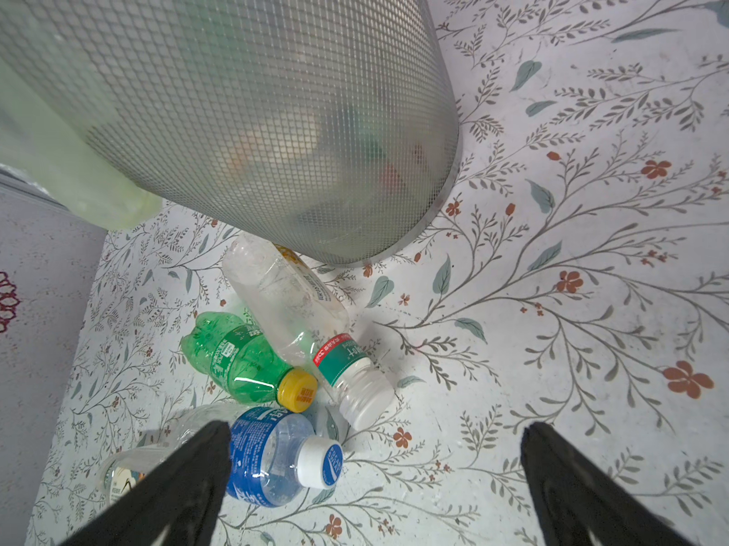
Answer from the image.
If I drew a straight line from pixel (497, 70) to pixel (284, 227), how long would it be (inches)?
9.7 inches
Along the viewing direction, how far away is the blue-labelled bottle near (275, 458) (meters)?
0.233 meters
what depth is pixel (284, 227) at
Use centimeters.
23.3 centimeters
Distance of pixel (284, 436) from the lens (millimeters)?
244 millimeters
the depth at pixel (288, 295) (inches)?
10.3 inches
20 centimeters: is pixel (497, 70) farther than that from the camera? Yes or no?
yes
